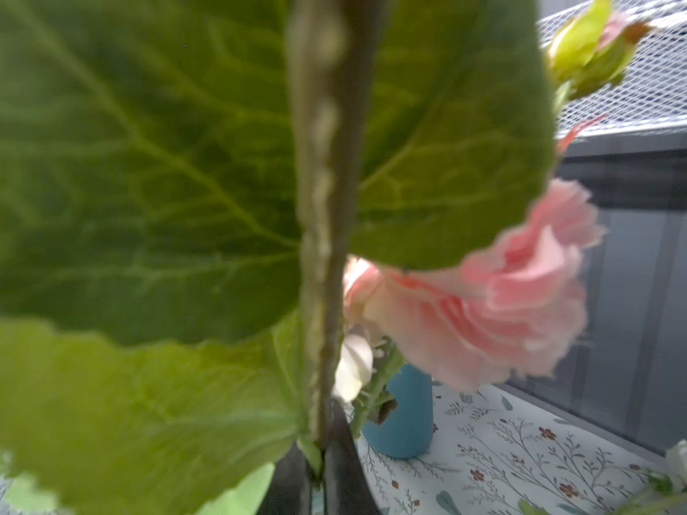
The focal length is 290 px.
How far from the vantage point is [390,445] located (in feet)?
1.24

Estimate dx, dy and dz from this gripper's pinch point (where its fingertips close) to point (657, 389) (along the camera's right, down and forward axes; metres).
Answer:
(0.396, 0.105, 0.302)

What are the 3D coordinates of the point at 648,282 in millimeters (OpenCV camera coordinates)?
(363, 27, 380)

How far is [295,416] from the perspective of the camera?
3.27 inches

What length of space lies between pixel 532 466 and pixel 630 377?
0.580ft

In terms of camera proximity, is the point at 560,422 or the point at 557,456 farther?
the point at 560,422

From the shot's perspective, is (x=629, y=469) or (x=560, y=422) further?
(x=560, y=422)

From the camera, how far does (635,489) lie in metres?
0.35

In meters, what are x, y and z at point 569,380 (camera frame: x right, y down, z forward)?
(0.335, 0.172, 0.466)

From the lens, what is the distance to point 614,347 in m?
0.42

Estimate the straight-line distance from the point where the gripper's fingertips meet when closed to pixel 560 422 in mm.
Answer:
486

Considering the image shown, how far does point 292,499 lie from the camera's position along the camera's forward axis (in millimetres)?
58

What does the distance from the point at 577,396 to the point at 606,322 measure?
0.12m

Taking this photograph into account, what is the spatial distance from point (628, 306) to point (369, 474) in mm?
382

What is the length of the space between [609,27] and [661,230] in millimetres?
355

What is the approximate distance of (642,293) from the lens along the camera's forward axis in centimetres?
38.6

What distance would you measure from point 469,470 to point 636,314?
0.28 metres

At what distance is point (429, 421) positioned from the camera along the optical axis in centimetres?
38.8

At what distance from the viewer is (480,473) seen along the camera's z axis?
36.6cm

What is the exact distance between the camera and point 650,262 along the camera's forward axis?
0.38m

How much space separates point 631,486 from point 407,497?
0.24m

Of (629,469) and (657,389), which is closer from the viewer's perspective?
(629,469)

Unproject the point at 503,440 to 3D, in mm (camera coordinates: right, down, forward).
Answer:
(210, 227, 407)
